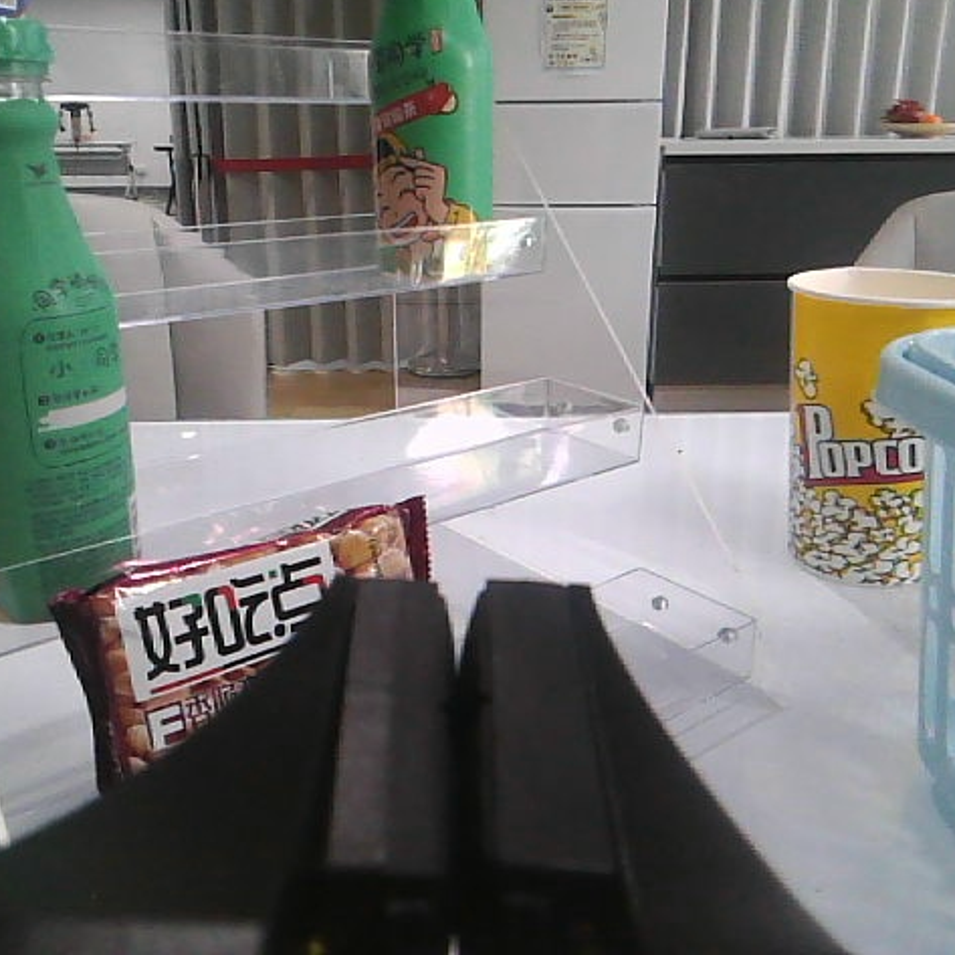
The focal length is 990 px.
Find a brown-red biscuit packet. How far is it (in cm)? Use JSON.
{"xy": [170, 637], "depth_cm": 32.6}
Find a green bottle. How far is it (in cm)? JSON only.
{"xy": [19, 324], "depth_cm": 32.3}
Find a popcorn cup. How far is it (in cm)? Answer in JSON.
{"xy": [857, 459], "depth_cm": 57.2}
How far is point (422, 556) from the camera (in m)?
0.390
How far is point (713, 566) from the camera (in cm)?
62.4
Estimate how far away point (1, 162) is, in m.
0.321
